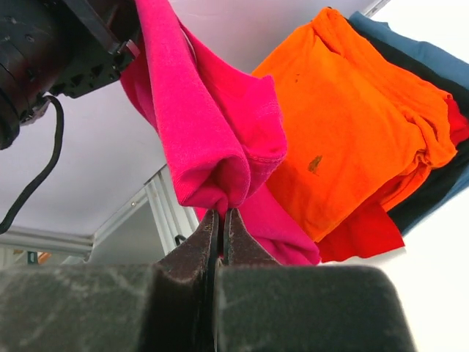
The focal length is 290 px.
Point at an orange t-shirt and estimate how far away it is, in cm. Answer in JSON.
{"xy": [365, 124], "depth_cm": 29.4}
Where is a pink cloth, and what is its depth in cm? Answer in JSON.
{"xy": [214, 114], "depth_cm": 12.8}
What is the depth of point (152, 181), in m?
0.598
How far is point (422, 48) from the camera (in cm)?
34.4
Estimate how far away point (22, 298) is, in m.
0.032
